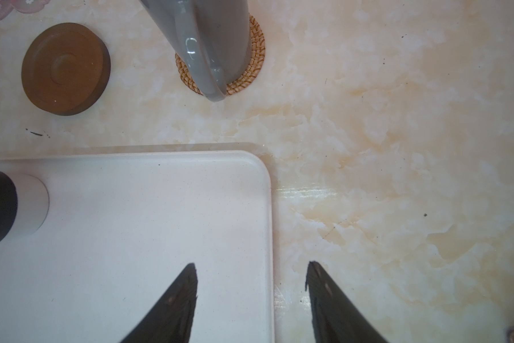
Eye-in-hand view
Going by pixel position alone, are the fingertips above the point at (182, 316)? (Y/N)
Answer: Y.
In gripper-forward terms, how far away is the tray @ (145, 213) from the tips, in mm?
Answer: 109mm more.
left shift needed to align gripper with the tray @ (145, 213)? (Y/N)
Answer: Y
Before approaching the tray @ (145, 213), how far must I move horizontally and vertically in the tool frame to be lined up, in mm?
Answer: Move 117mm left and 56mm down.
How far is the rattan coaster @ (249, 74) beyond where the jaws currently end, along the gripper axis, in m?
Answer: 0.176m forward.
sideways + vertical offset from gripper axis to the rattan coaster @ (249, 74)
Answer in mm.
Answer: Move 1mm right and 74mm up.
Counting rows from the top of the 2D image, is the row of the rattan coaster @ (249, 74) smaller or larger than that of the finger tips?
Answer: The row number is smaller for the rattan coaster @ (249, 74).
